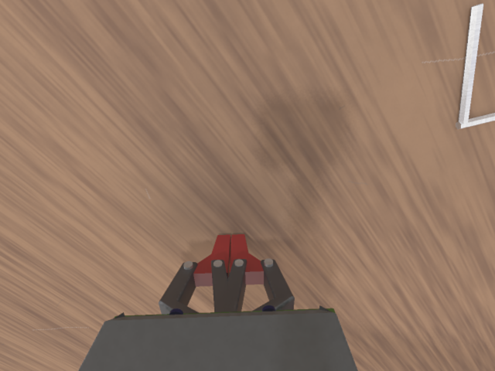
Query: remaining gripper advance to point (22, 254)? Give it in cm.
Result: 0.6
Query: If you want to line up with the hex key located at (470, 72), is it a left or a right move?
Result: right
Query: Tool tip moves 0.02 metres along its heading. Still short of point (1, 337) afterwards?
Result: no
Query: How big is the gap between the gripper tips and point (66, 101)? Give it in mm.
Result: 113
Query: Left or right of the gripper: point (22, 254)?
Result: left
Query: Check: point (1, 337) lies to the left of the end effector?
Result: yes
